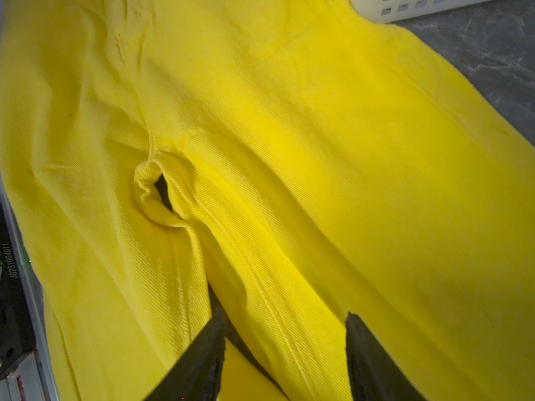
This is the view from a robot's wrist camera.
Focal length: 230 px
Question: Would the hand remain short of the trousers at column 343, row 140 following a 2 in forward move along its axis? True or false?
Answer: True.

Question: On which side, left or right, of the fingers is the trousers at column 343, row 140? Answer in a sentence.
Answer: The lateral correction needed for the trousers at column 343, row 140 is to the right.

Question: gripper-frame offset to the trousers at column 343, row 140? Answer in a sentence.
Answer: It's 1.7 in right, 1.9 in up and 4.0 in forward in the gripper's frame.

